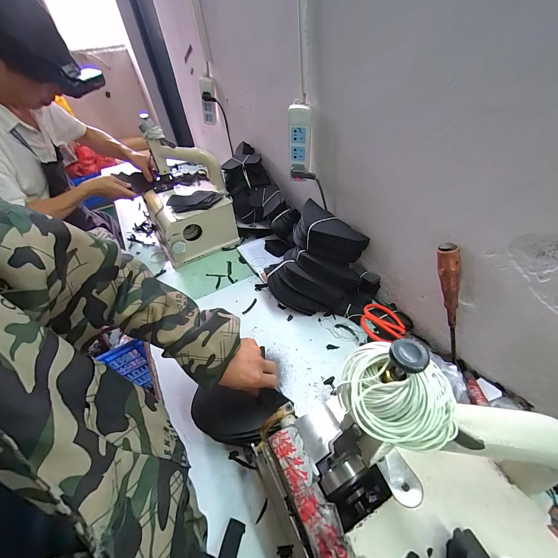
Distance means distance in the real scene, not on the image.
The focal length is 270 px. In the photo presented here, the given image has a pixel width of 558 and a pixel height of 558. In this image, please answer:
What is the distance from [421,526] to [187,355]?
327mm

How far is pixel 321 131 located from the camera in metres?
0.601

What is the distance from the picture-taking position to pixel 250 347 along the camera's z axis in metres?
0.425

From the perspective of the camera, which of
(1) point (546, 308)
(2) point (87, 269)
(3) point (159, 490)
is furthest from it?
(1) point (546, 308)

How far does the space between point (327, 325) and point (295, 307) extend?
3.45 inches

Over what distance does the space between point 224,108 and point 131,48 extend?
1.801m

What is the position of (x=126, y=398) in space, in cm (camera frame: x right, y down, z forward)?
(-15.8, 12.4, 27.5)

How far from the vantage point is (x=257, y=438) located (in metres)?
0.428

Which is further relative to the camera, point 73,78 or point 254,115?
point 254,115

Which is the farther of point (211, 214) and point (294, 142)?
point (211, 214)

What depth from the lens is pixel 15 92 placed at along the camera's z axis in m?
0.613

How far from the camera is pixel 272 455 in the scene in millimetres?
333

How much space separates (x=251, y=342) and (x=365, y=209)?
0.403 m

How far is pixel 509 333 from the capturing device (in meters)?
0.413

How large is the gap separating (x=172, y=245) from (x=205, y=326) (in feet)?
1.597

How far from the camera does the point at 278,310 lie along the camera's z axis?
0.672 meters

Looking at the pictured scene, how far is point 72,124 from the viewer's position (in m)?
0.883

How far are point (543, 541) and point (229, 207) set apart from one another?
0.842 metres

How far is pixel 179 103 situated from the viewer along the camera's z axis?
2101 mm

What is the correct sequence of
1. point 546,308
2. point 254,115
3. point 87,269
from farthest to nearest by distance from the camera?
point 254,115
point 546,308
point 87,269

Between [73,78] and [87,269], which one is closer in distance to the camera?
[87,269]

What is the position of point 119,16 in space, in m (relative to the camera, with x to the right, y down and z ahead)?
(-1.133, -1.863, 1.882)

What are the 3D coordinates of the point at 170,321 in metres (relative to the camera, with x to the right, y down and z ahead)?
(-0.157, 0.061, 0.382)
